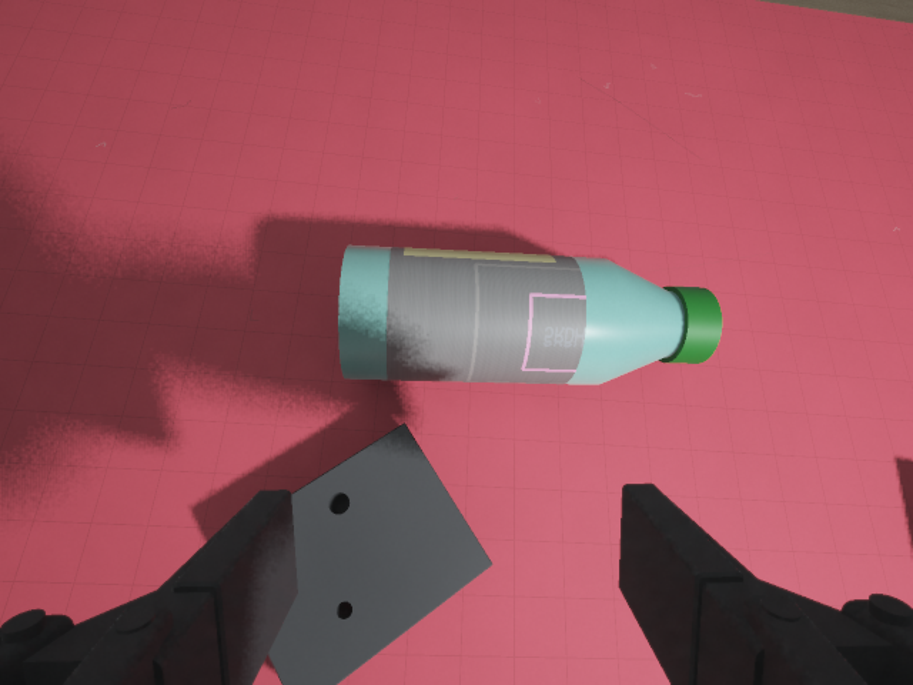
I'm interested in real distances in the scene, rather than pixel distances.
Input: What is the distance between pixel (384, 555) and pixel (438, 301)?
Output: 8.4 cm
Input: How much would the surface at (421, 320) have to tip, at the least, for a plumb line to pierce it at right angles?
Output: 27°
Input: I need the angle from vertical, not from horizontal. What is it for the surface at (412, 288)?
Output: 88°
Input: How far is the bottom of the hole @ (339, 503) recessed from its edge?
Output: 1.3 cm
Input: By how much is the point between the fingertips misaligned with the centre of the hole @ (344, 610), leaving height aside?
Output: 3.8 cm
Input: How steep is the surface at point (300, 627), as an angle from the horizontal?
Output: 0°
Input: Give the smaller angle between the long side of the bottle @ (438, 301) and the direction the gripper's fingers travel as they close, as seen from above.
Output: 1°
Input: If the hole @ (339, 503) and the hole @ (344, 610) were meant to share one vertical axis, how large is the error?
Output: 3.2 cm
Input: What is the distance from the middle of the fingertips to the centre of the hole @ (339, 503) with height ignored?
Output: 3.5 cm
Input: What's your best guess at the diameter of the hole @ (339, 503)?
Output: 0.7 cm
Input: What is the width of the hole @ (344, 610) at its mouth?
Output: 0.5 cm
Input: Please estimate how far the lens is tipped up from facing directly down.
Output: 20°
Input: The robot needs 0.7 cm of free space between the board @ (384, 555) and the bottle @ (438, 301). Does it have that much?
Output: yes
